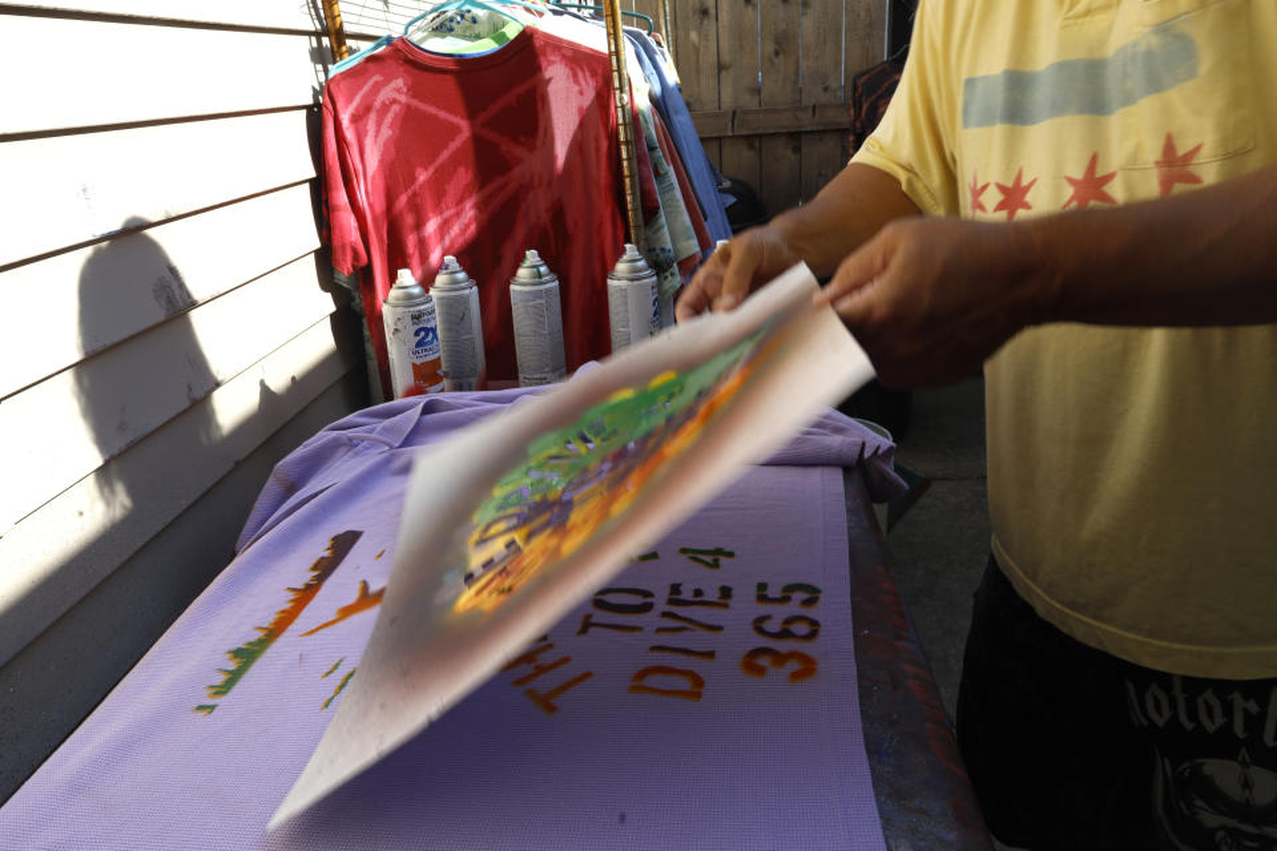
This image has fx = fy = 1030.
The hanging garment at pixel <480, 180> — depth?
Depth: 167.3 cm.

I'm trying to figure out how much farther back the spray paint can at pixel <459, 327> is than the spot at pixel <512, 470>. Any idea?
It's 67.0 cm farther away.

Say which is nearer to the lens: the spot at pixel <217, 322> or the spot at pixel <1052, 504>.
The spot at pixel <1052, 504>, I think.

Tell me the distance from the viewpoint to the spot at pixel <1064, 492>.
88.2 cm, roughly.

